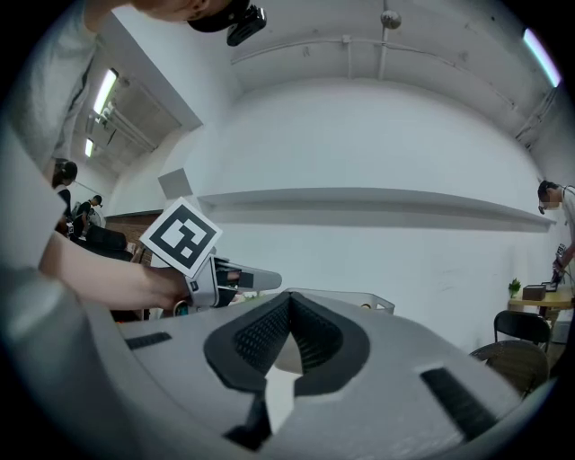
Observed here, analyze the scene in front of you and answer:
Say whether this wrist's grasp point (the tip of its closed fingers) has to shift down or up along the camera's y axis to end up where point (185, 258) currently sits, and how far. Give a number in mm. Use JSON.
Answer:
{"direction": "up", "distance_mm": 21}

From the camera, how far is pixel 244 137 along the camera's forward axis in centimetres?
96.2

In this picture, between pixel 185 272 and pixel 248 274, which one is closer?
pixel 185 272

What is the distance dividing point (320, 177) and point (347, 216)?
277 mm

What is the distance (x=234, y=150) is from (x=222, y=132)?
413mm

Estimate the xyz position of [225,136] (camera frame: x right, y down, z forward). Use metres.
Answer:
(-0.577, -0.834, 1.053)

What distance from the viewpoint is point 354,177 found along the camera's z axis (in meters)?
0.639

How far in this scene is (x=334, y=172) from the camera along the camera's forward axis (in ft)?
2.212

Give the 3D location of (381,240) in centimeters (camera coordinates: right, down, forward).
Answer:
(52.1, 7.9, 67.1)

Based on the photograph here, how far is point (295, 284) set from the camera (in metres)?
0.705

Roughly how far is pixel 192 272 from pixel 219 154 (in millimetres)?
1176

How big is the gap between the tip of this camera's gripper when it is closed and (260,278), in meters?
0.086

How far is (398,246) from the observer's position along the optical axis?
0.636m

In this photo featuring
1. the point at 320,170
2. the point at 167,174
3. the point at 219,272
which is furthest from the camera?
the point at 167,174

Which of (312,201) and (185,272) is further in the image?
(312,201)

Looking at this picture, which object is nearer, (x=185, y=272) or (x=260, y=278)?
(x=185, y=272)

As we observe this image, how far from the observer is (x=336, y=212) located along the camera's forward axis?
779 millimetres

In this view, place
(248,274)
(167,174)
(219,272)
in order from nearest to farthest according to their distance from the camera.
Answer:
(219,272) < (248,274) < (167,174)

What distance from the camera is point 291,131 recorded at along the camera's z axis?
86.0 centimetres

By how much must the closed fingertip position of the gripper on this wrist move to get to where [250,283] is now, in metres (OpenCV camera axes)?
(-0.045, 0.026, 0.068)

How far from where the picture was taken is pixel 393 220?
0.685 m

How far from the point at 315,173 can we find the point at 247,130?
30.98 inches

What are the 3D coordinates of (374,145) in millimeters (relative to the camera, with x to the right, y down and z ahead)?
(526, -498, 676)

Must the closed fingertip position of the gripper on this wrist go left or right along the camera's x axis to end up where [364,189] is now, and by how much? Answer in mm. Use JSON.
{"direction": "right", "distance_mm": 391}

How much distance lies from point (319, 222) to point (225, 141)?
105.5 cm

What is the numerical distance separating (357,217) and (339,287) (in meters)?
0.407

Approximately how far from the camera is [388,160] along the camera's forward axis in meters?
0.625
